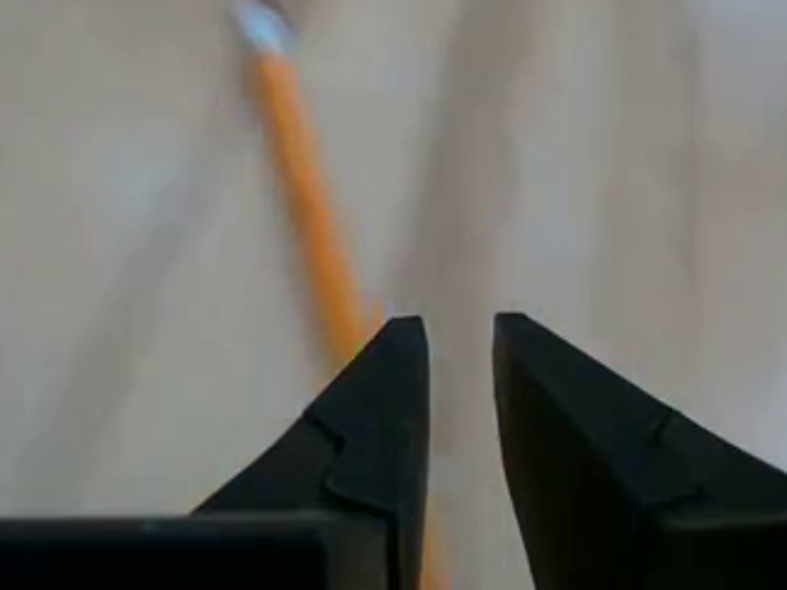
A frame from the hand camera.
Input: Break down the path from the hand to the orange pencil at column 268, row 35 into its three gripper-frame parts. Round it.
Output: 4 cm left / 3 cm up / 9 cm forward
